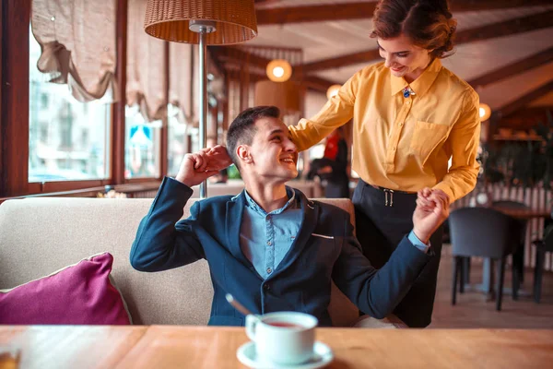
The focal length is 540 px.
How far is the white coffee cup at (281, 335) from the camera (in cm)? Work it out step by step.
Opposite edges: (245, 325), (317, 325)
Real size: about 11.2 cm
Size in pixels = 317 - 245 = 72 px
Distance = focal length * real size / size in pixels = 540 * 11.2 / 72 = 84.0 cm
